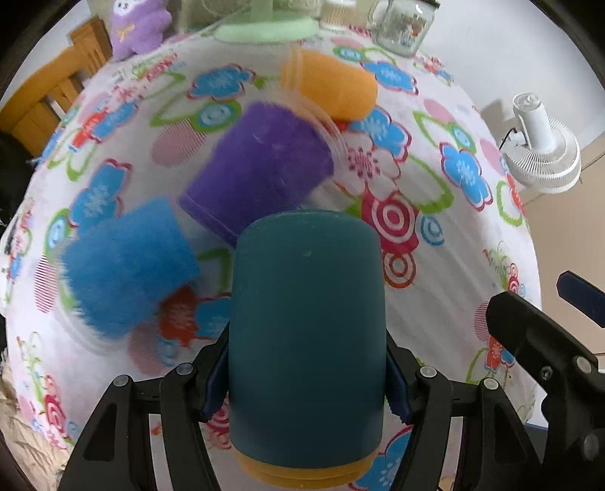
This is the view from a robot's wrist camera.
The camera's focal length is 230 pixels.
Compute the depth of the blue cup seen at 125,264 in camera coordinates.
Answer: 8.8 centimetres.
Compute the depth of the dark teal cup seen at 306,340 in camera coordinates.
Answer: 7.1 centimetres.
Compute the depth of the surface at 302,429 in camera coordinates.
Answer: 6.3 centimetres.
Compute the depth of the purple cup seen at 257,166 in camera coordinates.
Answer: 10.1 centimetres.
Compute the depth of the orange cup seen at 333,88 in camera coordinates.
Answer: 13.6 centimetres.
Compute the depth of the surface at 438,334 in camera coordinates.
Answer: 15.2 centimetres.
